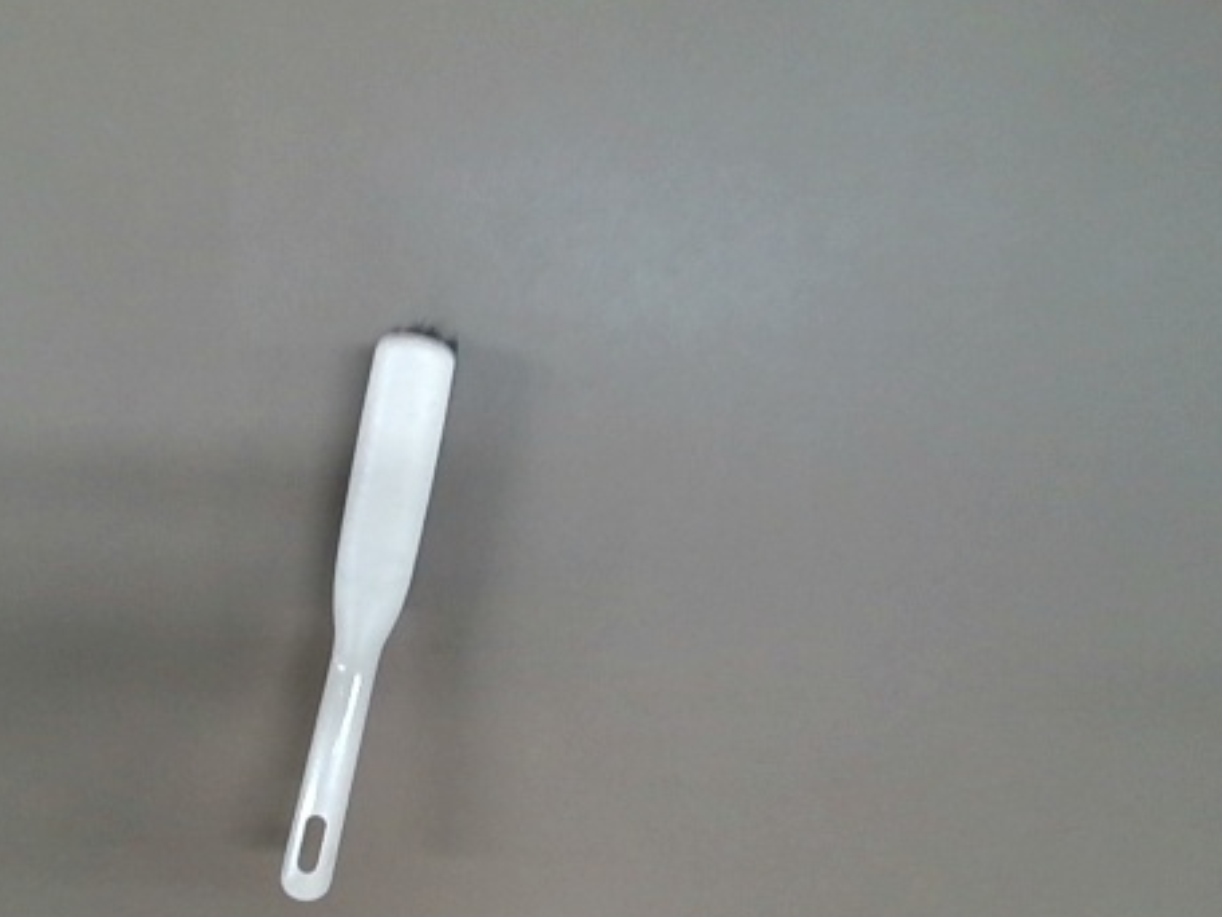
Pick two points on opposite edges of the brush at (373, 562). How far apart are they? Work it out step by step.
Real size ≈ 28.0 cm
Opposite edges: (306, 899), (419, 333)
Size in pixels = √((419 - 306)² + (899 - 333)²) = 577 px
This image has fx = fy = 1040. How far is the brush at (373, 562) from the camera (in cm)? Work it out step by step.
Distance = focal length × real size / size in pixels = 1040 × 28.0 / 577 = 50.5 cm
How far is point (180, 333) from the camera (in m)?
0.532
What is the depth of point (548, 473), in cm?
54.5
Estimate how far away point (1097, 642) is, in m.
0.560
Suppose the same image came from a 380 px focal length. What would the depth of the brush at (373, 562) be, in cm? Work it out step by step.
Distance = focal length × real size / size in pixels = 380 × 28.0 / 577 = 18.4 cm
